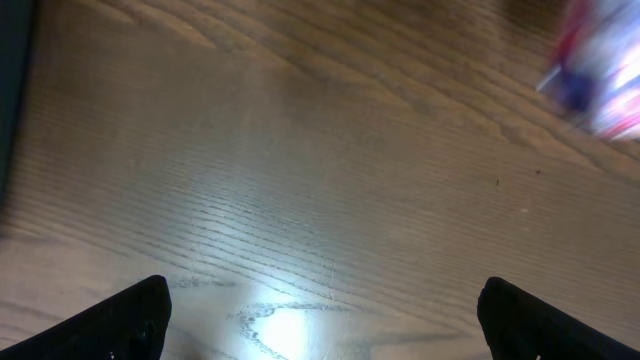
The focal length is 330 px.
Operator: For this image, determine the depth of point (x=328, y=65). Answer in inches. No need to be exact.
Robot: Roughly 10 in from the viewpoint.
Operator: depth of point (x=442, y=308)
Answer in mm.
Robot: 299 mm or so.
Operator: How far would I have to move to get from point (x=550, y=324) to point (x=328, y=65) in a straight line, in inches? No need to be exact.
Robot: My estimate is 9 in.
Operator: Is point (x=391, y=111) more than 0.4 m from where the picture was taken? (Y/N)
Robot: N
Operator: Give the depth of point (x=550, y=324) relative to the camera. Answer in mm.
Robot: Roughly 67 mm from the viewpoint.
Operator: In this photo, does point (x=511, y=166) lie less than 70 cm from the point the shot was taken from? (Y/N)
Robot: Y
